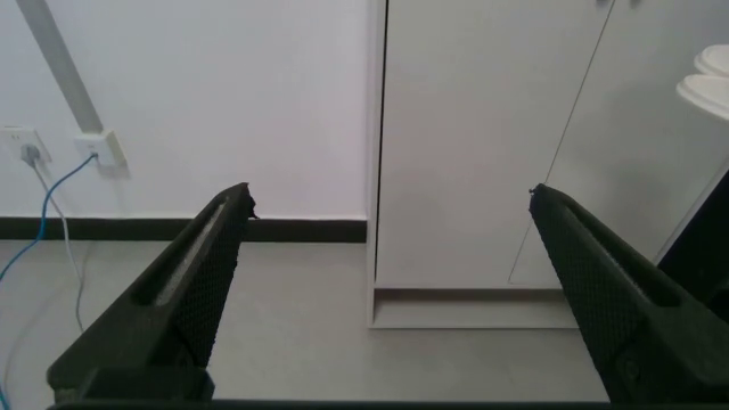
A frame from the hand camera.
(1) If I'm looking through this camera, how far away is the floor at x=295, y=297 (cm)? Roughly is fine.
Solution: 76 cm
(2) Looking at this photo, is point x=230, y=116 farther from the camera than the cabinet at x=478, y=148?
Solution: Yes
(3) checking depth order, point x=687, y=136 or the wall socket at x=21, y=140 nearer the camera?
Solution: Point x=687, y=136
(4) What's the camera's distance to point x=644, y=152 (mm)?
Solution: 466 mm
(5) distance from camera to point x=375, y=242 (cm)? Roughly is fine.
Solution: 55 cm
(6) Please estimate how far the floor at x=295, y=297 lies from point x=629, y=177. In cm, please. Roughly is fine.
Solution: 60 cm
